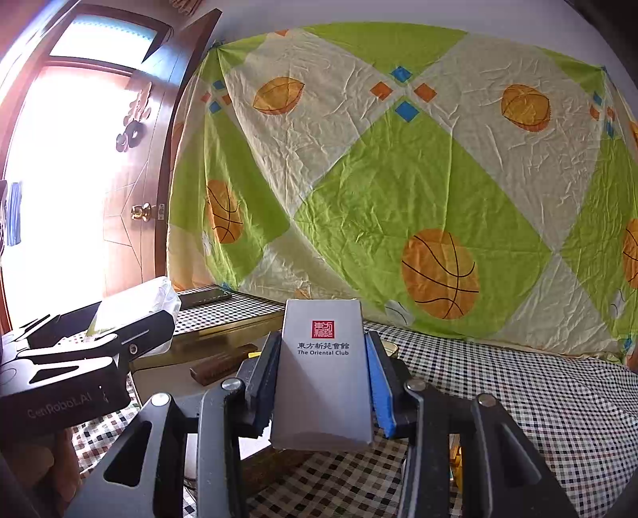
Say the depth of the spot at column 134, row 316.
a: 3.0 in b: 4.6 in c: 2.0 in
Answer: b
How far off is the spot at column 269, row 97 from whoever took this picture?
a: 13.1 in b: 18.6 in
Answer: b
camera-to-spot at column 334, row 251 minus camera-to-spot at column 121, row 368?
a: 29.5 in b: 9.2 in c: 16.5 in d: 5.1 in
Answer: c
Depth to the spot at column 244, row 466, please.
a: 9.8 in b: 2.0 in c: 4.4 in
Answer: c
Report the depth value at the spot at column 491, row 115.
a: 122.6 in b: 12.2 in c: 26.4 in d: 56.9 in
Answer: b
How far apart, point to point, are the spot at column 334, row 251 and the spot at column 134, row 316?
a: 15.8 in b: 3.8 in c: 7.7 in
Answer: a
